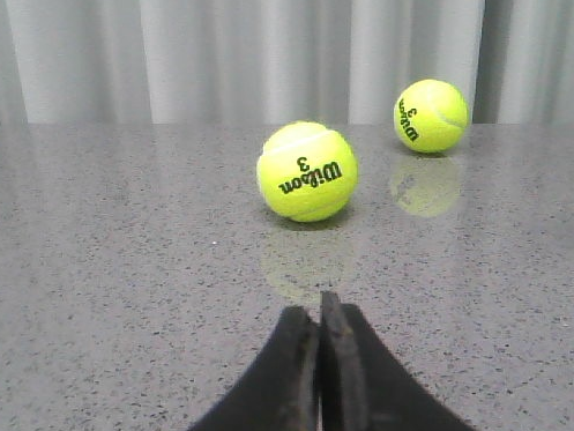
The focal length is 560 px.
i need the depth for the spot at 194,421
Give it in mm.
226 mm.
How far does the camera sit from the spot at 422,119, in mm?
512 mm.
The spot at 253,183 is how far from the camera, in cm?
49.1 cm.
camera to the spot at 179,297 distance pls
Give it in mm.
318 mm.
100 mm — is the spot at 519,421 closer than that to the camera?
Nope.
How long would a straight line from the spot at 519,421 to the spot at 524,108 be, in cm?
51.9 cm.
